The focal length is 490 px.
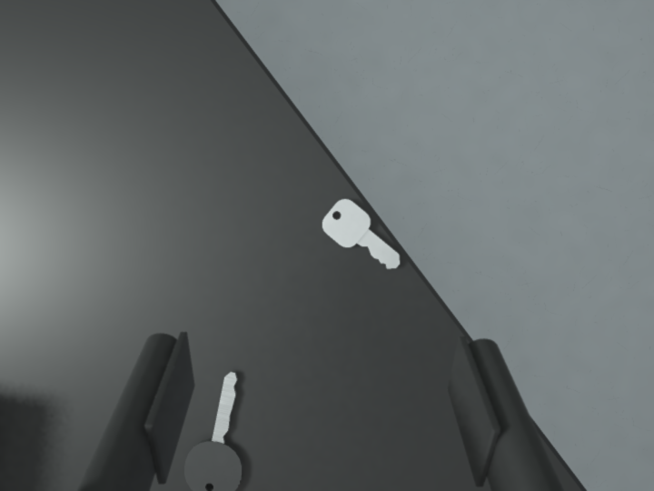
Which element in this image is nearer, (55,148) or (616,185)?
(55,148)

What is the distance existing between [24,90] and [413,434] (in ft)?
0.809

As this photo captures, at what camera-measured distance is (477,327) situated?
873 mm

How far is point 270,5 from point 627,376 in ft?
2.987

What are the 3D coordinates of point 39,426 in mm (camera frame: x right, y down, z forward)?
(-141, 89, 241)

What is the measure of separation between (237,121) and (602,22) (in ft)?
2.826

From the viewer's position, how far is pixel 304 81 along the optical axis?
0.886m

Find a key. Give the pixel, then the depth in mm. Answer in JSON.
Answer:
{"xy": [357, 232], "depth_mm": 222}

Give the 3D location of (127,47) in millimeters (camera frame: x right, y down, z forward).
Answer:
(-94, -93, 232)

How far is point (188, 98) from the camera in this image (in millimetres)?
230

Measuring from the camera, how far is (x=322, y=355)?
0.228 m

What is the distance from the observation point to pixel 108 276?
0.236 m

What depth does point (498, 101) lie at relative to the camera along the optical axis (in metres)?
0.858

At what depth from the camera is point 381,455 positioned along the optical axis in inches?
8.95

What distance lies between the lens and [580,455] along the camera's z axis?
86.5cm

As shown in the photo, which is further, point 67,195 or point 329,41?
point 329,41

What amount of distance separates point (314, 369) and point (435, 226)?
68.1 centimetres
